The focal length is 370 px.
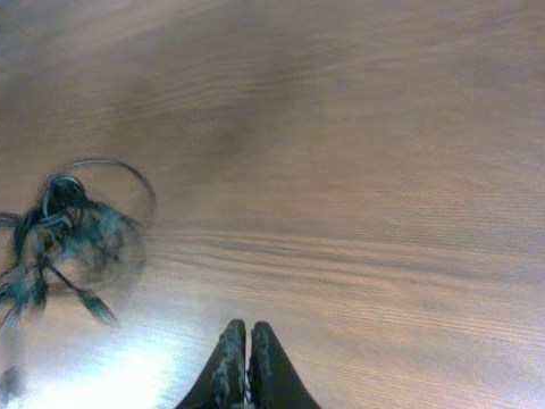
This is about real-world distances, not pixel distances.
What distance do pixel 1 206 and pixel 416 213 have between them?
588 mm

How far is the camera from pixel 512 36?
26.4cm

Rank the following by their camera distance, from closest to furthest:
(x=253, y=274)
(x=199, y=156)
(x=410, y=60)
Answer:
(x=410, y=60) < (x=253, y=274) < (x=199, y=156)

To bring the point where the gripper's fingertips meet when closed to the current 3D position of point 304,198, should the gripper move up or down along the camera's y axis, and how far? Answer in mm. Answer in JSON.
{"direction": "up", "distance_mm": 40}

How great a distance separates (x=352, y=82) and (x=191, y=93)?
0.570ft

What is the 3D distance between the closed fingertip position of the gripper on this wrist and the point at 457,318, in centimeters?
22.1

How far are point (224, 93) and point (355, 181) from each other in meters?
0.164

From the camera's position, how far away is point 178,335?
0.371 m

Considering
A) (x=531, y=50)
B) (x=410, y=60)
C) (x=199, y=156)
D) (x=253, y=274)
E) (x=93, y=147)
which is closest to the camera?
(x=531, y=50)

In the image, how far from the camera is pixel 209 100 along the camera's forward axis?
0.378m

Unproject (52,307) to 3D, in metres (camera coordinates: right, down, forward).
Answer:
(-0.289, 0.135, 0.467)

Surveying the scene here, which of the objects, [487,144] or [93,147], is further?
[93,147]

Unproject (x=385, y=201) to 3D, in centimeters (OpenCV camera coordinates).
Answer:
(8.7, -0.2, 29.2)

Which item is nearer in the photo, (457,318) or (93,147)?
(457,318)

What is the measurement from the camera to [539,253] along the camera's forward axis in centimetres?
24.7

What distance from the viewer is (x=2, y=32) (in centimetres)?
58.9

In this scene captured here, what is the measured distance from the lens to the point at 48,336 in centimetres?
46.6

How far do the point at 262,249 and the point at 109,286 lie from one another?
0.209 metres

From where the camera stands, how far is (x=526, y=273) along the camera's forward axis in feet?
0.817

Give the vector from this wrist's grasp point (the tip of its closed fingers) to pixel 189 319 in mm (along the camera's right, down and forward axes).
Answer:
(-79, 81, 272)

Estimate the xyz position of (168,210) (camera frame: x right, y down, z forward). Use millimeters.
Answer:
(-112, 7, 391)

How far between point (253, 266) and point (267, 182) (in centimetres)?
7.8

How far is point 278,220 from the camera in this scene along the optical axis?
33.1 centimetres

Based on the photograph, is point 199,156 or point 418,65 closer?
point 418,65

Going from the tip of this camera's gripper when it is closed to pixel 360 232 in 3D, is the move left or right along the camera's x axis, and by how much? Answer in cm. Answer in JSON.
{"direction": "right", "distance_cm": 7.5}

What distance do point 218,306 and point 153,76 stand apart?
268mm

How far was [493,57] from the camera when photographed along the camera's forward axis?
26.8cm
